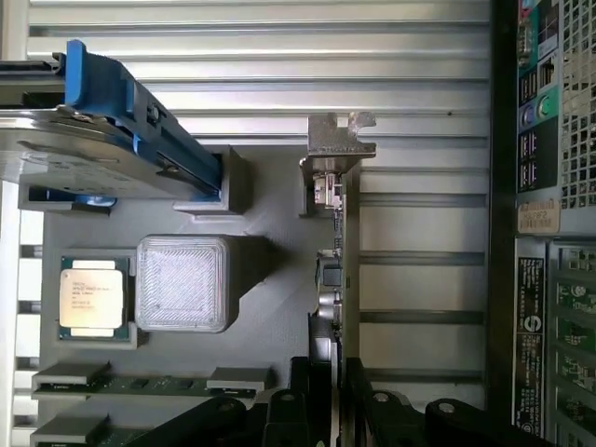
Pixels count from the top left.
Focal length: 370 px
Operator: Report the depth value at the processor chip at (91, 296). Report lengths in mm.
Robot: 224 millimeters.
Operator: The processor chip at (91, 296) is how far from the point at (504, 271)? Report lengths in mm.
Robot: 253 millimeters.
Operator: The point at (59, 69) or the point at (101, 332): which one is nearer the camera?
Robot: The point at (59, 69).
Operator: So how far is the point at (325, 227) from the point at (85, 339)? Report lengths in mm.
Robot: 167 millimeters.
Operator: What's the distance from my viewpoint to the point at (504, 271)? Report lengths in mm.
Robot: 221 millimeters.
